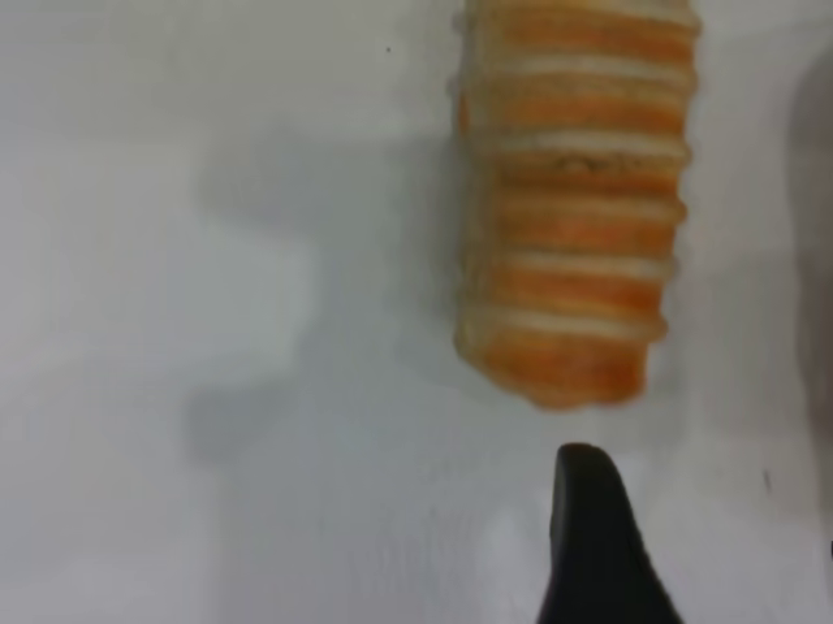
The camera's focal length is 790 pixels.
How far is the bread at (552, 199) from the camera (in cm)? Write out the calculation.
Real size: about 5.8 cm
Edge pixels: (470, 194), (685, 208)
Size in pixels = sqrt((685 - 470)^2 + (208 - 194)^2) = 215 px
Depth = focal length * real size / size in pixels = 790 * 5.8 / 215 = 21.3 cm
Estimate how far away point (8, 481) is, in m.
0.237
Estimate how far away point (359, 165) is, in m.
0.237
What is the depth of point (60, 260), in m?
0.232
